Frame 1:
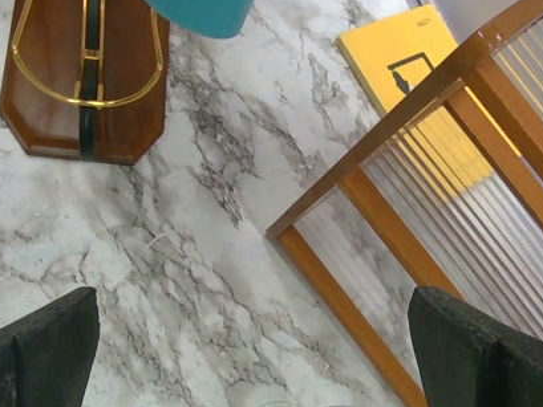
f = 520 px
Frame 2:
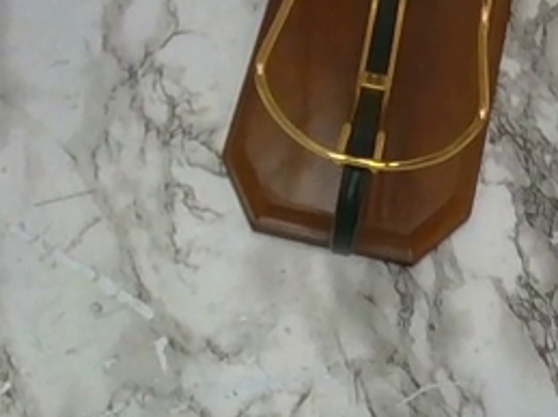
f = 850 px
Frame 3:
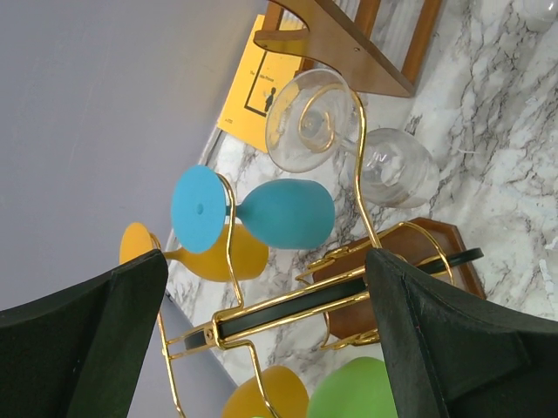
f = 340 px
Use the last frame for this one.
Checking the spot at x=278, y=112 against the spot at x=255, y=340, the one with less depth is the spot at x=278, y=112.
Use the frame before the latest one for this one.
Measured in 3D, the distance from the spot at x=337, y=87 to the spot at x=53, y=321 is one hundred ninety-seven millimetres.
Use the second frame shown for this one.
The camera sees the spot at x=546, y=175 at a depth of four hundred eighty millimetres.
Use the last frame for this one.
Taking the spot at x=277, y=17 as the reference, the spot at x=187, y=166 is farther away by three hundred eighteen millimetres.
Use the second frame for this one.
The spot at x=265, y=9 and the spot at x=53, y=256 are one hundred eighty-seven millimetres apart.
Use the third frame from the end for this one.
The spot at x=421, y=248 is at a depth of three hundred fifty-two millimetres.
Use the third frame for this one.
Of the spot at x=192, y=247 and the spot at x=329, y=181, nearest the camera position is the spot at x=192, y=247.
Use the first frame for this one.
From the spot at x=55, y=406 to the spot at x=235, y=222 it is three hundred seventy-four millimetres.
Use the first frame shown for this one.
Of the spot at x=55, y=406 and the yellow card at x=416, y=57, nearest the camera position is the spot at x=55, y=406.
